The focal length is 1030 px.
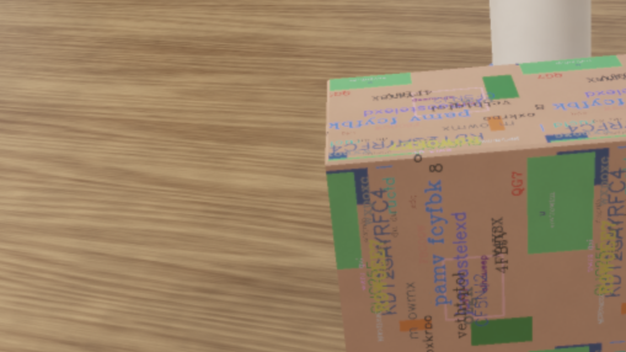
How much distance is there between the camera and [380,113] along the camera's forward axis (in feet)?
0.905

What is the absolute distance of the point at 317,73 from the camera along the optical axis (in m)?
1.051

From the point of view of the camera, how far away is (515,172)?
0.254m

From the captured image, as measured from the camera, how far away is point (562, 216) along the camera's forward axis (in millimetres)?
259

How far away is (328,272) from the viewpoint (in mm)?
720

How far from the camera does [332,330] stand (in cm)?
66.0

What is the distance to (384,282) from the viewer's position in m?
0.270

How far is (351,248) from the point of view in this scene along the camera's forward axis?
26.5 cm
